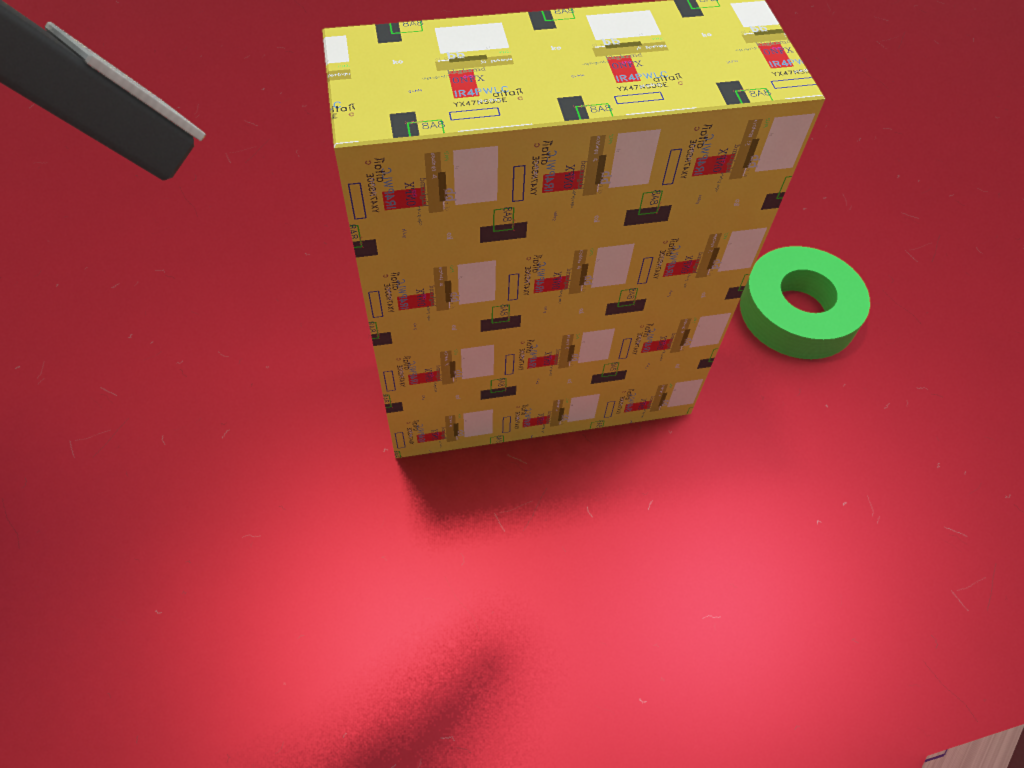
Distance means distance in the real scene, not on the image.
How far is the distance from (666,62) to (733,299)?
0.114 m

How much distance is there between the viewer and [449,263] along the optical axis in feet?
0.954

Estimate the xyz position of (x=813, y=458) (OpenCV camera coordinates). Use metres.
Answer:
(0.156, 0.039, 0.414)

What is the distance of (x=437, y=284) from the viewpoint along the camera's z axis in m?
0.299

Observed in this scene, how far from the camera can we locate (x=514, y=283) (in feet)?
1.007

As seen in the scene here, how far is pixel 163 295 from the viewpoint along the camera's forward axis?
0.459 metres

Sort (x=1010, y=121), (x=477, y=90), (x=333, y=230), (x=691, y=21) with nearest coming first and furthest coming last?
1. (x=477, y=90)
2. (x=691, y=21)
3. (x=333, y=230)
4. (x=1010, y=121)

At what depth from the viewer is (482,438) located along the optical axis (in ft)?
1.329

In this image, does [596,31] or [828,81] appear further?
[828,81]

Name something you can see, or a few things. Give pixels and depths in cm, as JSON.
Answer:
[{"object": "box", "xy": [559, 206], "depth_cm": 27.7}]

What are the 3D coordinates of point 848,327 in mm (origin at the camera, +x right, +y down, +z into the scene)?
(184, -31, 437)

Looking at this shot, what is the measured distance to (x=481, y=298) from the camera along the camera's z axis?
311 millimetres

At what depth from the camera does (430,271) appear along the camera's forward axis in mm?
292

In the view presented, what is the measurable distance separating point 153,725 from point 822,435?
0.346 meters

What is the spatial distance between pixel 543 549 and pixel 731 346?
16.4 centimetres

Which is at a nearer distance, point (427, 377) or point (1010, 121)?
point (427, 377)

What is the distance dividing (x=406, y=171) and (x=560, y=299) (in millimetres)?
93

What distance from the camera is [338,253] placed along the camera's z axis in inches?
18.90
